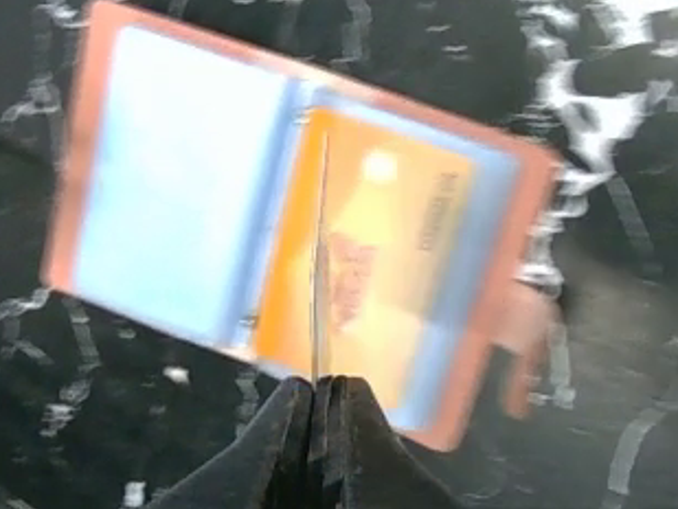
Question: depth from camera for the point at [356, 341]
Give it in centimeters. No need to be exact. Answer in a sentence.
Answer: The depth of the point at [356, 341] is 27cm.

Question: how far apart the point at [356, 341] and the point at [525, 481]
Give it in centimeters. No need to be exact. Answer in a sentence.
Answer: The point at [356, 341] and the point at [525, 481] sit about 7cm from each other.

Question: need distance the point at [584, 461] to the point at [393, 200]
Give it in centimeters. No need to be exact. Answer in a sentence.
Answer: A straight line from the point at [584, 461] to the point at [393, 200] would be 10cm long.

